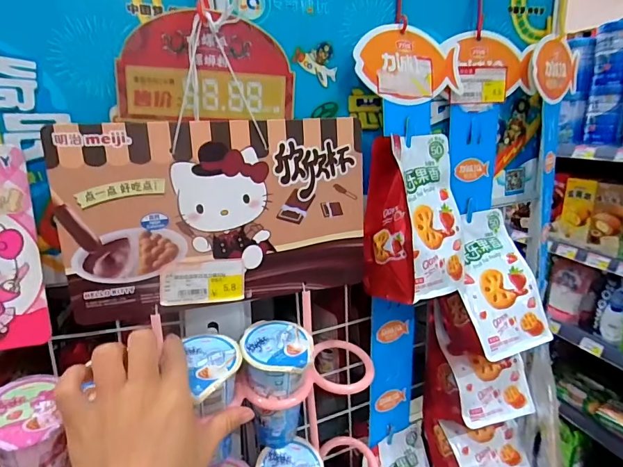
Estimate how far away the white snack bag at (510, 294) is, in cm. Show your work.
Edge pixels: (472, 213), (525, 351)
Actual span ~ 16.1 cm
Span in the image = sqrt((525 - 472)**2 + (351 - 213)**2) = 148 px
Focal length ~ 410 px
Depth = focal length * actual span / span in the image = 410 * 16.1 / 148 = 44.6 cm
